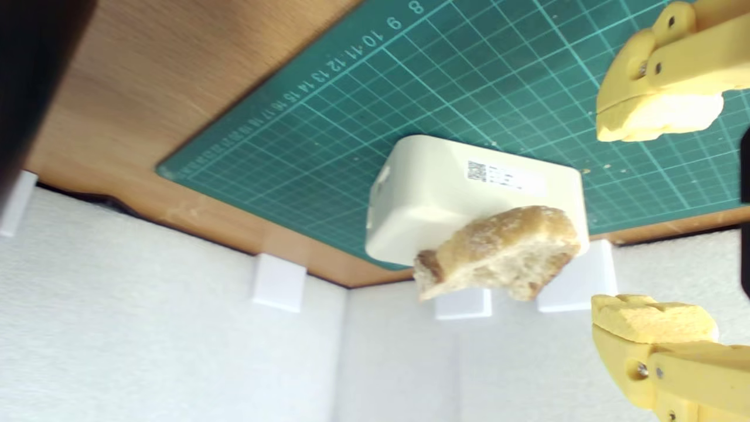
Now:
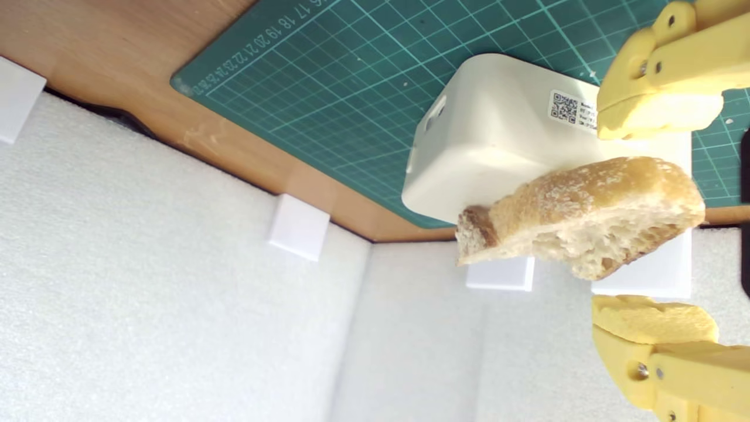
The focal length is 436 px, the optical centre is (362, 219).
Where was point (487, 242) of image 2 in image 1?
[437, 280]
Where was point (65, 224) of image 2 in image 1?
[64, 305]
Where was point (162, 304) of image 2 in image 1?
[158, 370]
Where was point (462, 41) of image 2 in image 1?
[393, 127]
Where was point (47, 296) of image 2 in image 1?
[52, 374]
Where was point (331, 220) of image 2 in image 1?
[308, 272]
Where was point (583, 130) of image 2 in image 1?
[493, 187]
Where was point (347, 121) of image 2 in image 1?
[313, 188]
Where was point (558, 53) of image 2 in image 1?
[466, 131]
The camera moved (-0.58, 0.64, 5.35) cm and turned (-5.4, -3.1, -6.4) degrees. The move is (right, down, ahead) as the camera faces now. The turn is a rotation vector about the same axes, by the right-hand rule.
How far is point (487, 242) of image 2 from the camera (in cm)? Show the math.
In image 1: (437, 280)
Lens distortion: small
With the camera's turn undone = (437, 280) rotated by (5.4, 3.1, 6.4) degrees = (456, 248)
Shift in x = 456 - 487 = -31 px
Pixels from centre = 456 - 362 = 94 px
Depth = (focal length * move right - pixels from centre * move ahead) / shift = (436 * (-0.58) - 94 * 5.35) / (-31) = (-252.88 - 502.9) / (-31) = -755.78 / (-31) = 24.4 cm
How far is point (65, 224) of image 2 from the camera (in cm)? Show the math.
In image 1: (64, 305)
Lens distortion: small
With the camera's turn undone = (64, 305) rotated by (5.4, 3.1, 6.4) degrees = (95, 230)
Shift in x = 95 - 65 = 30 px
Pixels from centre = 95 - 362 = -267 px
Depth = (focal length * move right - pixels from centre * move ahead) / shift = (436 * (-0.58) - (-267) * 5.35) / 30 = (-252.88 - (-1428.45)) / 30 = 1175.57 / 30 = 39.2 cm
